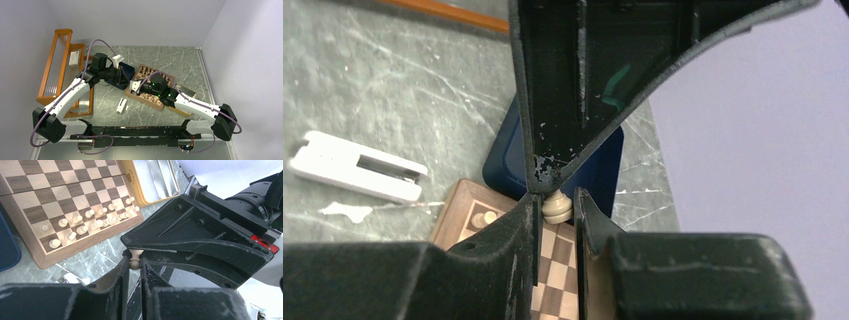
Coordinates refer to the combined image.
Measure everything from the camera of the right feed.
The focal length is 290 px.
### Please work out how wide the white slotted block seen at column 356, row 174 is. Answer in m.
roughly 0.042 meters

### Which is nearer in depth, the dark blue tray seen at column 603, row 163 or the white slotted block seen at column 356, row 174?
The white slotted block is closer.

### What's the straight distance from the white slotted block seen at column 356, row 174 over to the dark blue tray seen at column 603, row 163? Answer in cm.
Around 34.5 centimeters, point to point.

